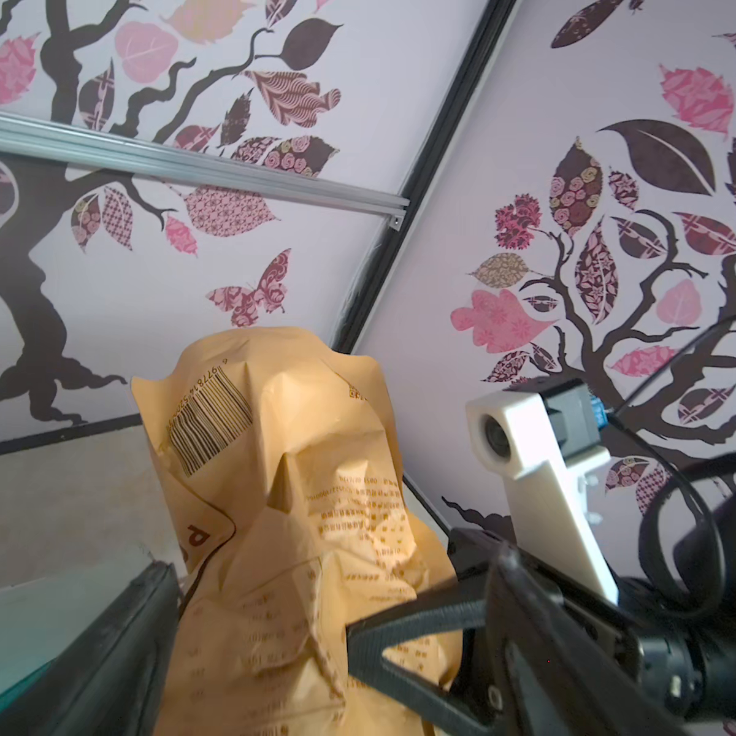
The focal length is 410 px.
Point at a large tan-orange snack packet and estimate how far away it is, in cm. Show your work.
Position in the image: (269, 417)
Edge pixels: (179, 541), (424, 525)
Size in the image = √((424 − 179)² + (541 − 525)²) = 246 px
Actual size ≈ 11.7 cm
Depth = focal length × actual size / size in the image = 410 × 11.7 / 246 = 19.5 cm
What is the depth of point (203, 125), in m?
0.539
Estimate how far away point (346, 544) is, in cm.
16.9
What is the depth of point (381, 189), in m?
0.799
